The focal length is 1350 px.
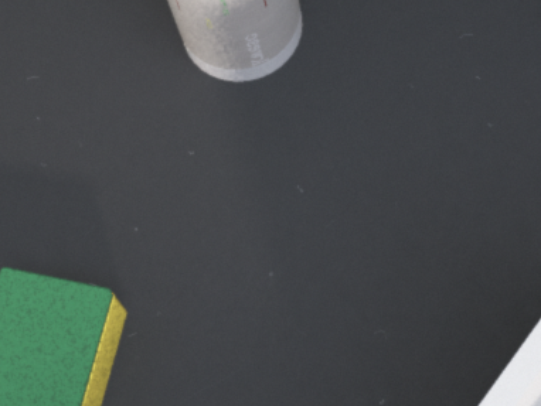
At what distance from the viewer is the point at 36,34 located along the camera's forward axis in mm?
774

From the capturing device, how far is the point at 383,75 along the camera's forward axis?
74.1 centimetres

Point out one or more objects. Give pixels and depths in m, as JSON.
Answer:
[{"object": "sponge", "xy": [38, 375], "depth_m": 0.662}]

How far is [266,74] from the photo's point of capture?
74.8cm

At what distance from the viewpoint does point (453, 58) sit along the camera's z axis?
29.12 inches

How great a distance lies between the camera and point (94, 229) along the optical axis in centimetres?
72.8

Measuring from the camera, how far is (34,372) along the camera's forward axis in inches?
26.09
